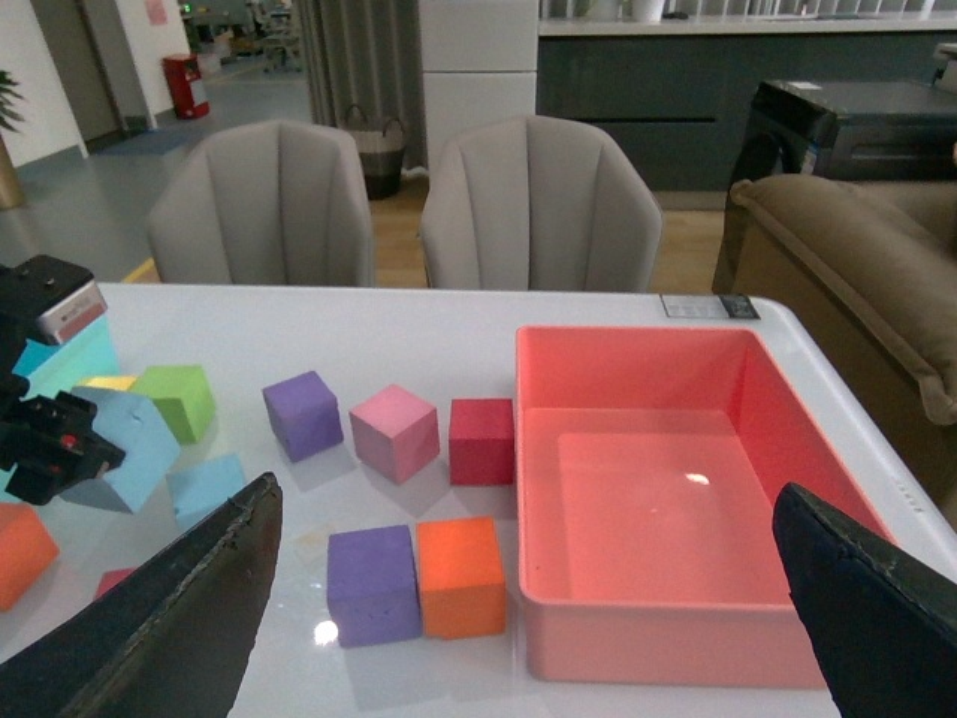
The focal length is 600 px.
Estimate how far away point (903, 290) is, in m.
1.02
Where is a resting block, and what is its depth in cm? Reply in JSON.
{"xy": [394, 425], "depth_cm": 55.8}
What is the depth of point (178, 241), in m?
1.18
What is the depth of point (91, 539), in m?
0.52
